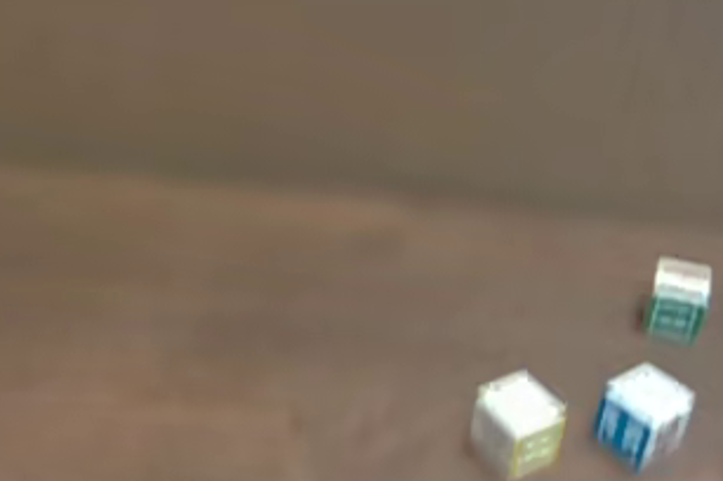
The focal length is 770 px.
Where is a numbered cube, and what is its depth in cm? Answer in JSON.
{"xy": [644, 416], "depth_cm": 35.9}
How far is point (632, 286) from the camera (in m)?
0.50
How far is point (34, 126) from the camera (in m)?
0.68
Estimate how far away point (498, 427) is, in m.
0.36
